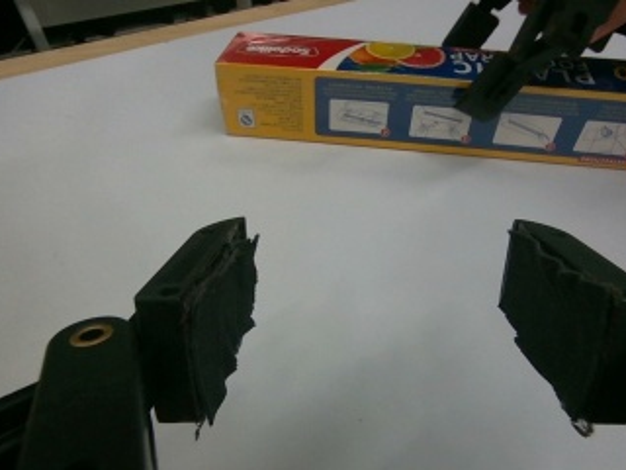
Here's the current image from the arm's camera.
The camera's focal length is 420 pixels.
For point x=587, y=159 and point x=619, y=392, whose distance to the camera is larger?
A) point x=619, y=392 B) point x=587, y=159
B
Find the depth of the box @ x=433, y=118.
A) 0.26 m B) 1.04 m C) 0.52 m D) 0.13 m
A
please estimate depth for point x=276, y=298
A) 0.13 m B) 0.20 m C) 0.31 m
B
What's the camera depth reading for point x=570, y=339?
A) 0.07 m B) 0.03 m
A
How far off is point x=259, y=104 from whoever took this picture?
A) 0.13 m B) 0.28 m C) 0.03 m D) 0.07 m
B
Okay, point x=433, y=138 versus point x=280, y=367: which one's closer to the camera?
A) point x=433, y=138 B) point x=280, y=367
B
